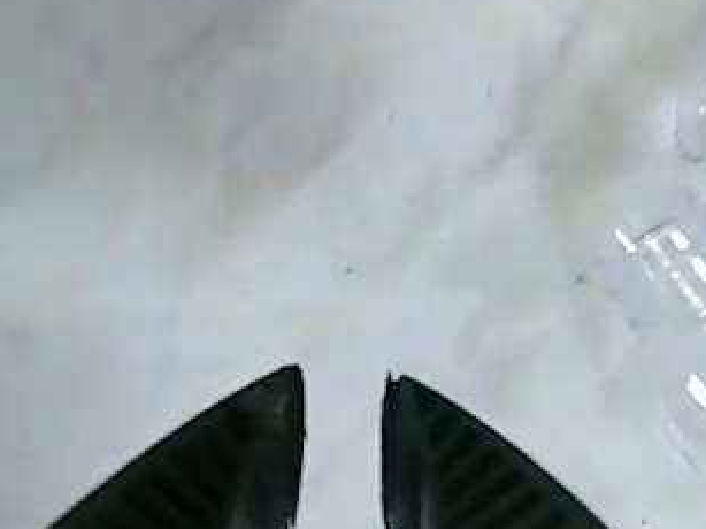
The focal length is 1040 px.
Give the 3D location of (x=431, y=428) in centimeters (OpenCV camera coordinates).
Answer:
(1.0, 2.0, 12.6)

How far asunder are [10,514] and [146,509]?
73 mm

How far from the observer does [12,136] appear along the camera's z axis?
0.165 m

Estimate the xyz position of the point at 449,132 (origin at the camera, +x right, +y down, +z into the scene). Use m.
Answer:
(0.016, -0.022, 0.175)

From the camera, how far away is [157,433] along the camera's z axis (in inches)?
6.82

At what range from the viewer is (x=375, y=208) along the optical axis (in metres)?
0.174

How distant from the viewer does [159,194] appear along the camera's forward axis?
169 millimetres

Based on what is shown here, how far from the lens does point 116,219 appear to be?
0.169m

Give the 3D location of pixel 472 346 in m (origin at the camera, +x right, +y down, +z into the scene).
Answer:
(0.021, 0.014, 0.179)

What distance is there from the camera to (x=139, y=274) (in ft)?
0.558

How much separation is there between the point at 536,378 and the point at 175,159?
7.2cm

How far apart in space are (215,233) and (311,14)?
39 millimetres

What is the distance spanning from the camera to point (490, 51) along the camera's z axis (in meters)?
0.175

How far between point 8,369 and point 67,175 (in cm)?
3.3

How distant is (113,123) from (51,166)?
0.039 ft

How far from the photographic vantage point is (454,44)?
174mm

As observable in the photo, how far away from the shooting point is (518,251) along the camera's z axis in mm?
179
